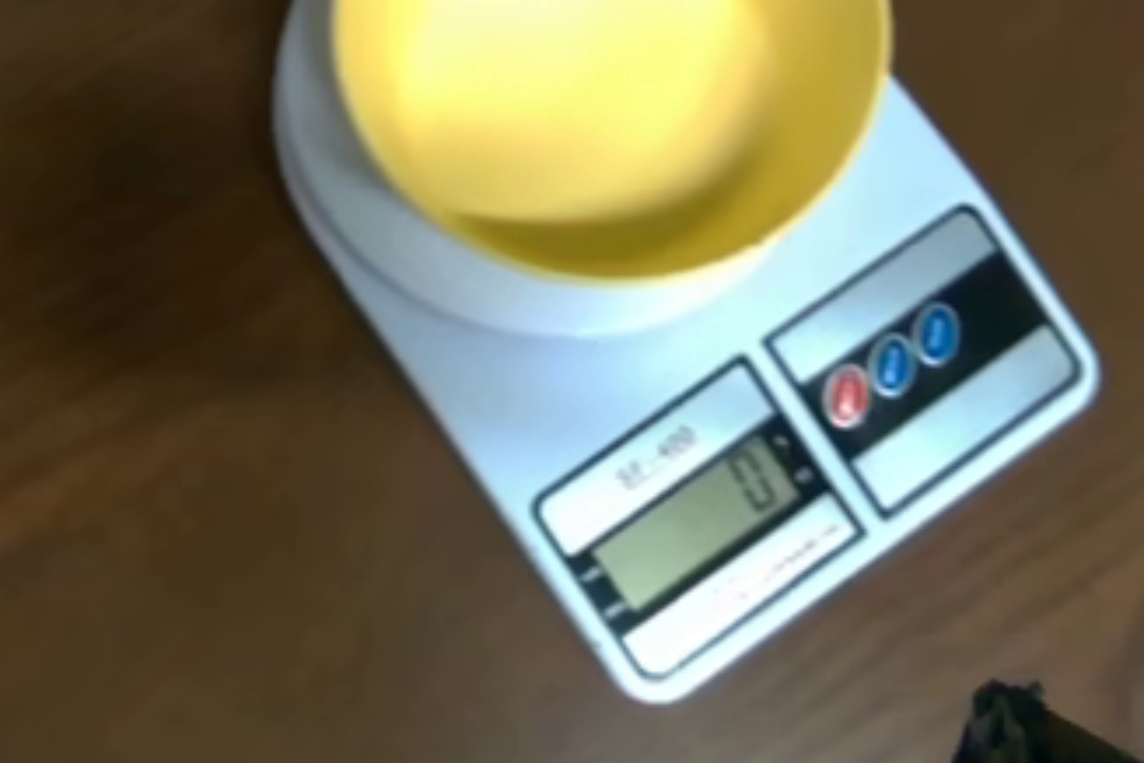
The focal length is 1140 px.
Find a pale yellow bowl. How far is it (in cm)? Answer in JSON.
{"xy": [613, 22], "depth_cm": 28.9}
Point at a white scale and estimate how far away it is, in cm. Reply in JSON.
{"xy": [981, 425], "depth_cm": 29.2}
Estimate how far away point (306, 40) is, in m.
0.29
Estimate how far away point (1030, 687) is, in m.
0.30
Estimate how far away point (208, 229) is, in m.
0.32
